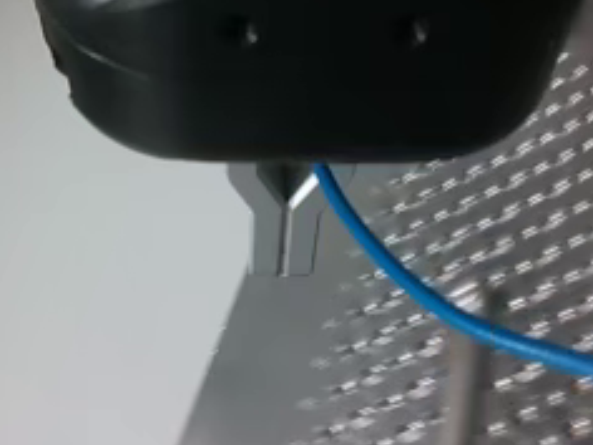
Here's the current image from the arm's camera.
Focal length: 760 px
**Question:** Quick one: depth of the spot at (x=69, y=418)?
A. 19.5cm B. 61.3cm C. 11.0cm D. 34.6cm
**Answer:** D

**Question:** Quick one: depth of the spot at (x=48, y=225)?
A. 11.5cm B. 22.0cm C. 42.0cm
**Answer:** C

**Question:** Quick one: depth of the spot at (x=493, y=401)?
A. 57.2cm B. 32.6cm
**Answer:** B

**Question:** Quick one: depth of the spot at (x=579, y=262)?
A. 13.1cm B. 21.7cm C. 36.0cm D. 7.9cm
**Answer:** C

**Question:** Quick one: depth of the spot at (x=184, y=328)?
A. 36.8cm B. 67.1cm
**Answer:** A

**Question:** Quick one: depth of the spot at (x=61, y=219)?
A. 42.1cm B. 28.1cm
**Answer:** A

